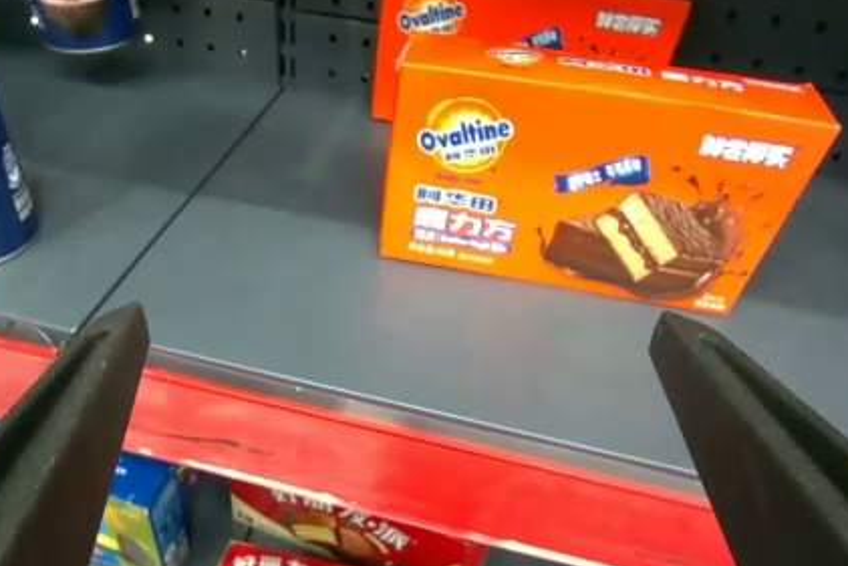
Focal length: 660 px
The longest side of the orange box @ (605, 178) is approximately 6.5 inches.
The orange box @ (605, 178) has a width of 3.9 inches.
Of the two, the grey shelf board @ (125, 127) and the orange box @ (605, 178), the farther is the grey shelf board.
